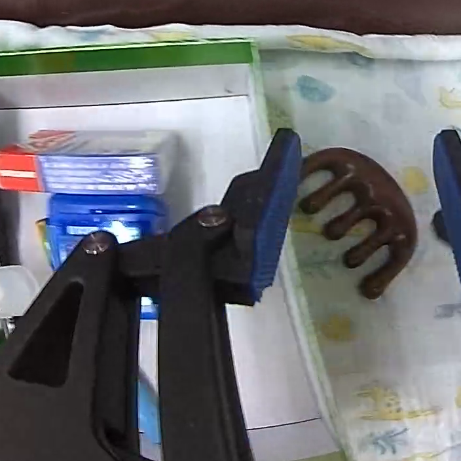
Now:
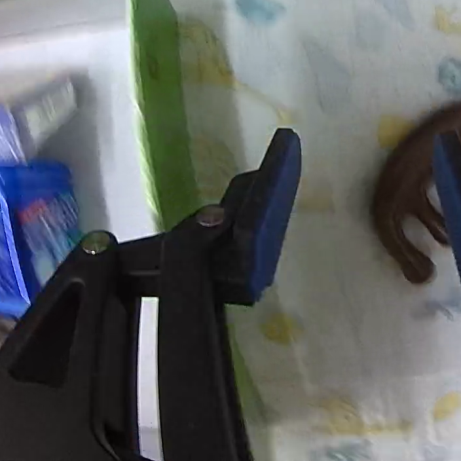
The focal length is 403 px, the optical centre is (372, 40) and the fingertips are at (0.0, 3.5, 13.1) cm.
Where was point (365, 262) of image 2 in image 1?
[397, 274]
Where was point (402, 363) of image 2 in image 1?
[431, 357]
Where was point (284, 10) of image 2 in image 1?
[334, 92]
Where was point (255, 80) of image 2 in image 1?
[314, 143]
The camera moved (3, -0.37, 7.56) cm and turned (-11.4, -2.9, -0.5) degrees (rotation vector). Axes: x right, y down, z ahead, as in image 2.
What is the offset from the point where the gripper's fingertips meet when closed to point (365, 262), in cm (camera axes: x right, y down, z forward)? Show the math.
Same point in image 1: (397, 274)
Lens distortion: too large to triangulate
Depth by eye ≈ 16.7 cm
Right of the camera ≈ -0.4 cm
Down from the camera ≈ 10.4 cm
Offset = (right, down, depth) - fingertips = (-0.4, 10.4, 16.7) - (0.0, 3.5, 13.1) = (-0.4, 6.9, 3.6) cm
Would closing now pinch that exact spot? no
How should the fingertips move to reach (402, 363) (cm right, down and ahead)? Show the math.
Same point in image 1: (431, 357)
Lens distortion: noticeable, but triangulation still works here
Without the rotation = (431, 357) rotated by (11.4, 2.9, 0.5) degrees = (442, 246)
Parallax in y = 246 - 363 = -117 px
Pixels from centre = 246 - 40 = 206 px
Depth = (focal length * move down - pixels from centre * move ahead) / parallax = (403 * (-0.37) - 206 * 7.56) / (-117) = (-149.11 - 1557.36) / (-117) = -1706.47 / (-117) = 14.6 cm
Right of the camera ≈ 1.4 cm
Down from the camera ≈ 15.5 cm
Offset = (right, down, depth) - fingertips = (1.4, 15.5, 14.6) - (0.0, 3.5, 13.1) = (1.4, 12.0, 1.5) cm
Would closing now pinch that exact spot? no
